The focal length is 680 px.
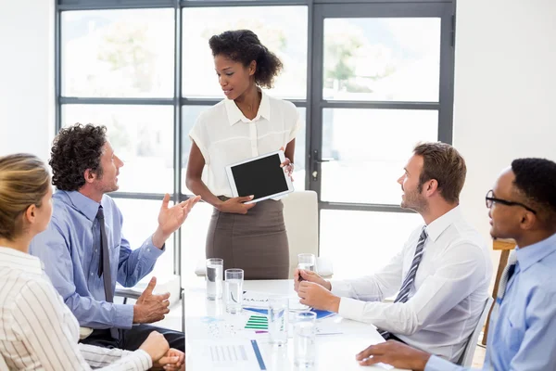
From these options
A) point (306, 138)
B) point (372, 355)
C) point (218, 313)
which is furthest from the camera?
point (306, 138)

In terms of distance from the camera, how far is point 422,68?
516 cm

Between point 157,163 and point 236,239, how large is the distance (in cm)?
262

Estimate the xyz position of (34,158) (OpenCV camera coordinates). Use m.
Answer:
(-0.66, -0.07, 1.86)

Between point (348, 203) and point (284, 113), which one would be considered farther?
point (348, 203)

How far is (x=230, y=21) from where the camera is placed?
5367mm

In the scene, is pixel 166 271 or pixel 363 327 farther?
pixel 166 271

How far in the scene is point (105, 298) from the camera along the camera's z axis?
2596mm

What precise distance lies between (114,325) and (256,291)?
0.56m

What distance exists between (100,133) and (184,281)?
3.11 m

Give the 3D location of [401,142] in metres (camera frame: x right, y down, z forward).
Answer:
(0.95, -0.33, 5.26)

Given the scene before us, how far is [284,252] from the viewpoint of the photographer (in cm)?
316

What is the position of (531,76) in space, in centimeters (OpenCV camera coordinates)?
(178, -76, 480)

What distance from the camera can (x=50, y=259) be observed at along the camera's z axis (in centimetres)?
229

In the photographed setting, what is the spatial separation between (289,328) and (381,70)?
337 cm

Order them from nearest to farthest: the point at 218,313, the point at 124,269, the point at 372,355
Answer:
the point at 372,355, the point at 218,313, the point at 124,269

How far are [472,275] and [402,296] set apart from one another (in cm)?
30

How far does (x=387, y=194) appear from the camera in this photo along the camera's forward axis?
5.29 metres

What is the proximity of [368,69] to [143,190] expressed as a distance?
80.5 inches

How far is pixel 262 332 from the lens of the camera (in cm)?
217

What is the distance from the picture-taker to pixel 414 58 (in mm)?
5160

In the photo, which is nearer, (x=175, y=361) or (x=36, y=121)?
(x=175, y=361)

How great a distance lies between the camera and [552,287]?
5.45 feet
